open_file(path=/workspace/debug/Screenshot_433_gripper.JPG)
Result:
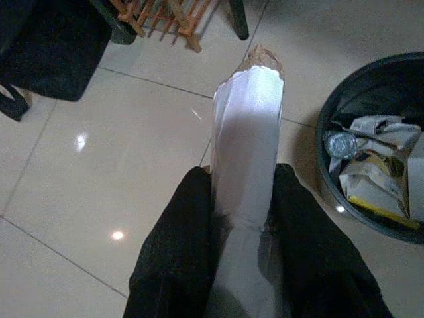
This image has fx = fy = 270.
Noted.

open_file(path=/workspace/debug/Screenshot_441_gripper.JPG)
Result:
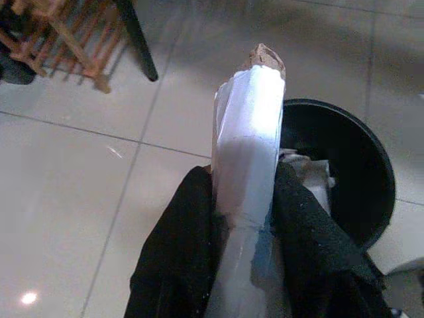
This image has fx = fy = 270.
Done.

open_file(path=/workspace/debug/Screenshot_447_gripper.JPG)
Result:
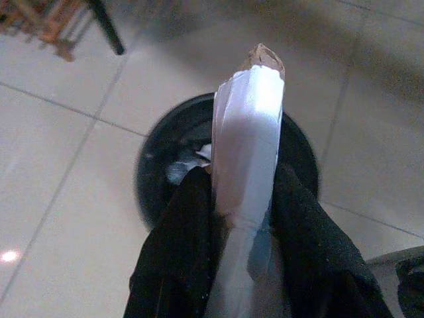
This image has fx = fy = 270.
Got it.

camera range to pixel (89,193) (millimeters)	603
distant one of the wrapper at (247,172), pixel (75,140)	pixel (75,140)
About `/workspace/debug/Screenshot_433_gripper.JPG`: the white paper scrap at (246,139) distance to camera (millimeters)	75
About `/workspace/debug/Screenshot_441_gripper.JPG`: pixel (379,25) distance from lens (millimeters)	804
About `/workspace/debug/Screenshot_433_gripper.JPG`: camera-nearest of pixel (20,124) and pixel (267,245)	pixel (267,245)
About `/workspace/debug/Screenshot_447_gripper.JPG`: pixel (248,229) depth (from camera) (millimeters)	64
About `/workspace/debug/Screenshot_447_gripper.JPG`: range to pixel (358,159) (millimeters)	627
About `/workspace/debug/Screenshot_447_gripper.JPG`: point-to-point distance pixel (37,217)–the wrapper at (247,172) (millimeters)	675
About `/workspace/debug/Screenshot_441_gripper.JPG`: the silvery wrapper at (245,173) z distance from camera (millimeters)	71
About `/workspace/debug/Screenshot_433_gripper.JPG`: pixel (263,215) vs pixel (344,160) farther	pixel (344,160)
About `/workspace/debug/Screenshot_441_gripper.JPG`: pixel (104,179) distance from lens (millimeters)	652
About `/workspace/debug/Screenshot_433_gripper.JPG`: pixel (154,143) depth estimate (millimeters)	718
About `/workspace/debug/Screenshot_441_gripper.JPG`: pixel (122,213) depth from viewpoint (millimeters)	628
